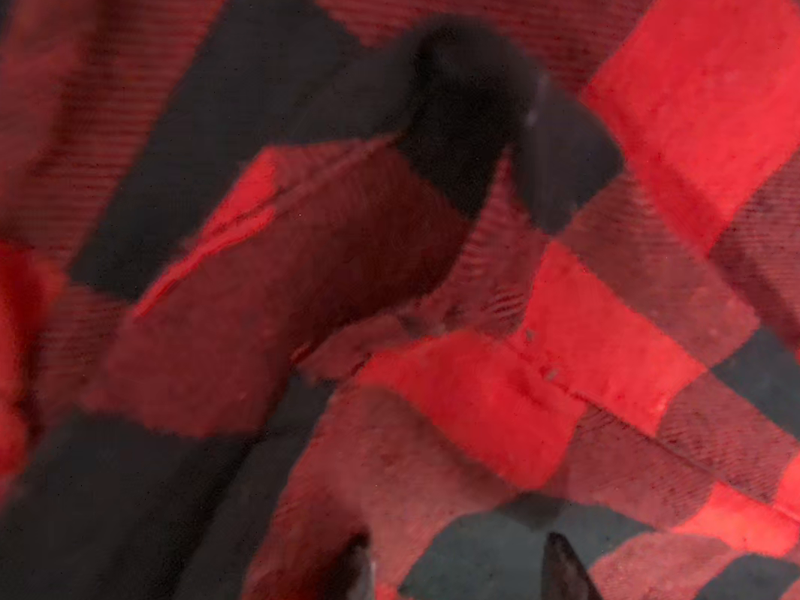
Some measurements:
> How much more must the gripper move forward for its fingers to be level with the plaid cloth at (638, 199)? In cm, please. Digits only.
1.0
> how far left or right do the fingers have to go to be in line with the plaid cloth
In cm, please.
2.7 to the right
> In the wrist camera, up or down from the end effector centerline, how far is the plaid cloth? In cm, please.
6.3 up
